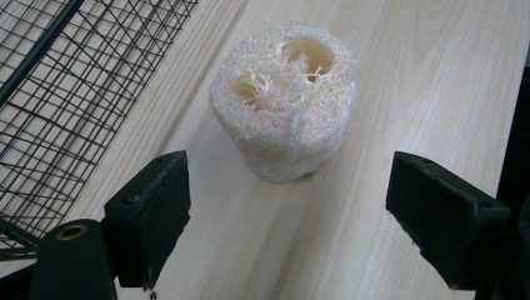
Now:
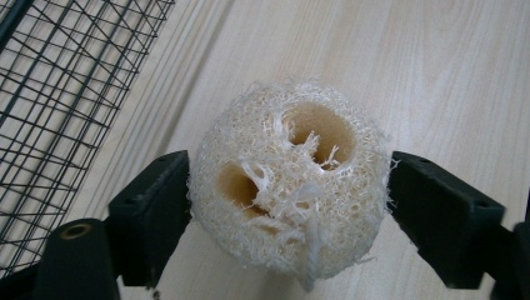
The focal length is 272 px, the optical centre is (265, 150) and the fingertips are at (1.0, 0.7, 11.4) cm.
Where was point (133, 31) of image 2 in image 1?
[162, 24]
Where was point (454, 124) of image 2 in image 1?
[439, 92]
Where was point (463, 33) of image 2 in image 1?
[450, 20]
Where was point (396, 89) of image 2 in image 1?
[389, 63]
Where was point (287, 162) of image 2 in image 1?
[283, 73]
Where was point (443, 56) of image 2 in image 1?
[431, 38]
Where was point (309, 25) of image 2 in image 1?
[316, 11]
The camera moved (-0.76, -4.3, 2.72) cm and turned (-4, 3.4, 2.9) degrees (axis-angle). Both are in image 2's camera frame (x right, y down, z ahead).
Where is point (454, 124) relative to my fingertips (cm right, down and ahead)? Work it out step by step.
Match in image 1: (439, 92)
Lens distortion: small
Corrected for the turn = (439, 92) rotated by (4, -3.4, -2.9) degrees = (416, 66)
Disparity in y = 66 − 124 = -58 px
Pixels from centre = 66 − 150 = -84 px
Depth = (focal length × move down − pixels from centre × move ahead) ÷ disparity = (272 × (-4.3) − (-84) × 2.72) ÷ (-58) = (-1169.6 − (-228.48)) ÷ (-58) = -941.12 ÷ (-58) = 16.2 cm
Right of the camera ≈ 11.4 cm
Down from the camera ≈ -1.6 cm
Offset = (right, down, depth) − fingertips = (11.4, -1.6, 16.2) − (1.0, 0.7, 11.4) = (10.4, -2.3, 4.8) cm
Between the fingers? no
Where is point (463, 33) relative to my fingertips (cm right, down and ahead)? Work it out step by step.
Match in image 1: (450, 20)
Lens distortion: small
Corrected for the turn = (450, 20) rotated by (4, -3.4, -2.9) degrees = (426, -8)
Disparity in y = -8 − 33 = -41 px
Pixels from centre = -8 − 150 = -158 px
Depth = (focal length × move down − pixels from centre × move ahead) ÷ disparity = (272 × (-4.3) − (-158) × 2.72) ÷ (-41) = (-1169.6 − (-429.76)) ÷ (-41) = -739.84 ÷ (-41) = 18.0 cm
Right of the camera = (x − centre x) × depth ÷ focal length = (463 − 265) × 18.0 ÷ 272 = 13.1 cm
Down from the camera = (y − centre y) × depth ÷ focal length = (33 − 150) × 18.0 ÷ 272 = -7.7 cm
Offset = (right, down, depth) − fingertips = (13.1, -7.7, 18.0) − (1.0, 0.7, 11.4) = (12.1, -8.4, 6.6) cm
Between the fingers? no
